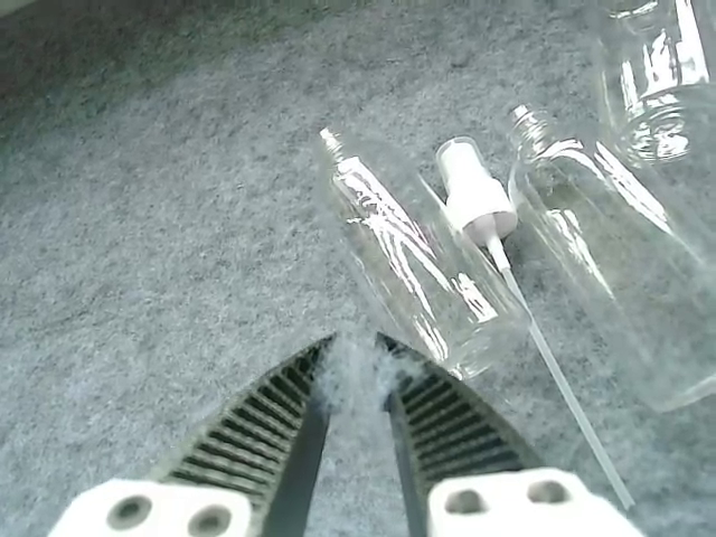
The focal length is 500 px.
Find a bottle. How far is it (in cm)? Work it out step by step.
Location: (624, 245)
Endpoints: (568, 281), (681, 206)
Apparent size = sqrt((681 - 568)^2 + (281 - 206)^2) = 136 px
Physical size: about 4.9 cm
Distance from the camera = focal length * physical size / apparent size = 500 * 4.9 / 136 = 18.0 cm
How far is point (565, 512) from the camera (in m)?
0.073
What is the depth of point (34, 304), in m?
0.258
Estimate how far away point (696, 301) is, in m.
0.169
